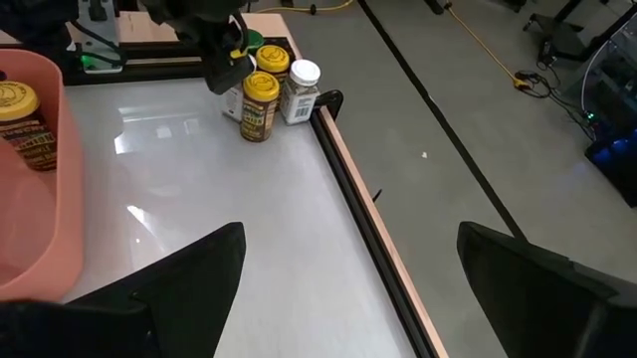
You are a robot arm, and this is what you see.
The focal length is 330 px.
From the camera's view, which side of the white-lidded jar at (x=300, y=94) should you push, left or right, to slide it toward the yellow-lidded spice jar at (x=25, y=132)?
right
Which half of the photo would you search to find the yellow lid at (x=18, y=97), left or right?
left
Flicking between left and right images of a stereo camera here, which would appear to jump more: the yellow lid at (x=18, y=97) or the white-lidded jar at (x=300, y=94)?
the yellow lid
To decrease the gap between the white lid at (x=304, y=71) and the yellow-lidded spice jar at (x=25, y=132) by moving only the white lid at (x=304, y=71), do I sweep it left or right in the image?
left
Compared with the right side of the image, does the left side show less or more of the yellow lid at (x=18, y=97)?
more
